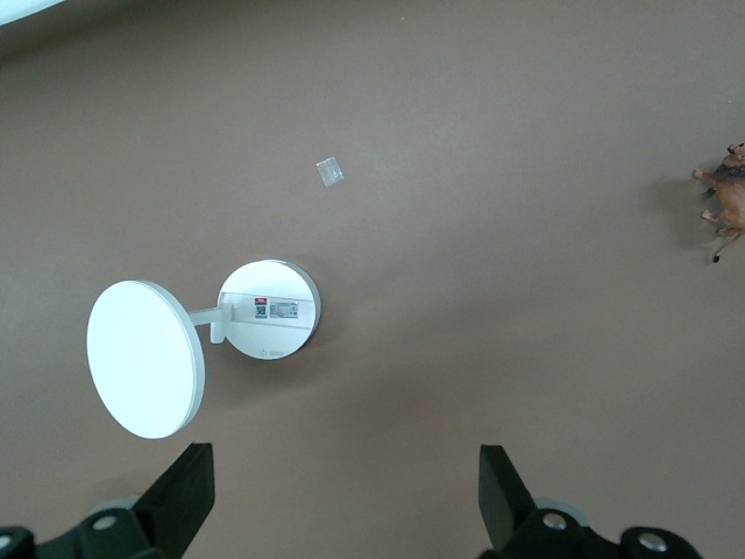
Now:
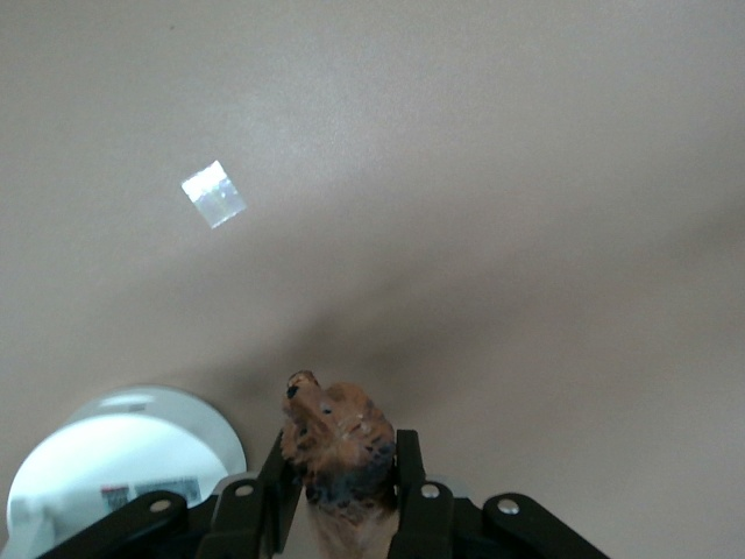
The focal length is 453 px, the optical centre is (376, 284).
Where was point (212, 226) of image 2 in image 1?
[326, 185]
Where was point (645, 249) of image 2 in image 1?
[552, 230]
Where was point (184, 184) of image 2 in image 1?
[317, 164]
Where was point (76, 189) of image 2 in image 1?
[270, 161]
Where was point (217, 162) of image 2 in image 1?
[333, 157]
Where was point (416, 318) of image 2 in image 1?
[419, 247]
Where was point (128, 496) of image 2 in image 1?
[265, 306]
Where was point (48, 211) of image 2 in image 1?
[257, 169]
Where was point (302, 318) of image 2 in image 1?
[361, 238]
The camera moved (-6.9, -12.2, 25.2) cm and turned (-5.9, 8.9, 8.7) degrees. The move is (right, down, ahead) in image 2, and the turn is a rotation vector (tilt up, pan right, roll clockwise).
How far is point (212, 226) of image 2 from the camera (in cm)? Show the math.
Match in image 1: (326, 185)
Lens distortion: small
Corrected for the turn = (326, 185) rotated by (5.9, -8.9, -8.7) degrees = (231, 146)
Parallax in y = 146 - 226 = -80 px
Pixels from centre = 146 - 284 = -138 px
Depth = (focal length * move down - pixels from centre * move ahead) / parallax = (453 * (-12.2) - (-138) * 25.2) / (-80) = (-5526.6 - (-3477.6)) / (-80) = -2049 / (-80) = 25.6 cm
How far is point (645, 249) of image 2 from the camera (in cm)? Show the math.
Match in image 1: (552, 230)
Lens distortion: small
Corrected for the turn = (552, 230) rotated by (5.9, -8.9, -8.7) degrees = (465, 165)
Parallax in x = 465 - 645 = -180 px
Pixels from centre = 465 - 376 = 89 px
Depth = (focal length * move right - pixels from centre * move ahead) / parallax = (453 * (-6.9) - 89 * 25.2) / (-180) = (-3125.7 - 2242.8) / (-180) = -5368.5 / (-180) = 29.8 cm
